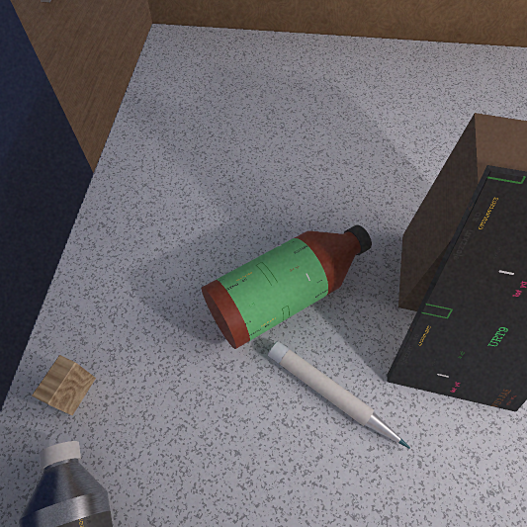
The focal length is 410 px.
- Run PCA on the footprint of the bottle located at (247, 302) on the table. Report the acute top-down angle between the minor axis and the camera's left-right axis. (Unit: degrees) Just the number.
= 55
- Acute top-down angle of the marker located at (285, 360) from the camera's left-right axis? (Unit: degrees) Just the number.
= 36
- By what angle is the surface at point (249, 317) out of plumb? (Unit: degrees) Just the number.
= 45
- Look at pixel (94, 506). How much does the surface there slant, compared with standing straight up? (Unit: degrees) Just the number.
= 31
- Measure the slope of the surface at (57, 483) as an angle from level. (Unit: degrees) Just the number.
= 35
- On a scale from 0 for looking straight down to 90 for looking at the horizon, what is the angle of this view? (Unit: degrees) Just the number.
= 30
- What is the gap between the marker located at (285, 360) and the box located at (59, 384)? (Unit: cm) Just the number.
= 17
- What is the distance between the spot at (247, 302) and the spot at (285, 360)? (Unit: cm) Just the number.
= 7
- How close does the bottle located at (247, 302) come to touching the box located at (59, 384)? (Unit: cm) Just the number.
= 13
